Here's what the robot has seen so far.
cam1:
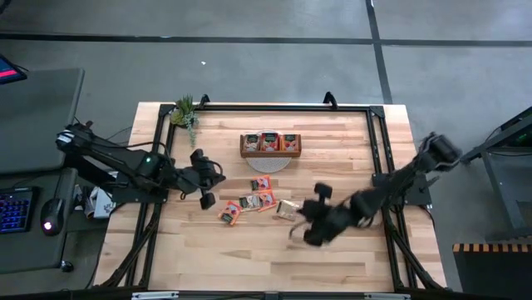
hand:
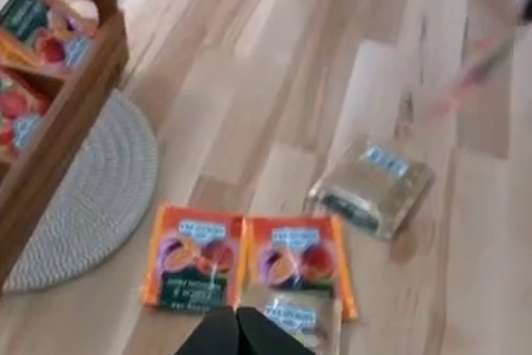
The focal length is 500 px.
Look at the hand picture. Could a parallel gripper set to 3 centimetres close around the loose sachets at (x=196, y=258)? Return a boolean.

false

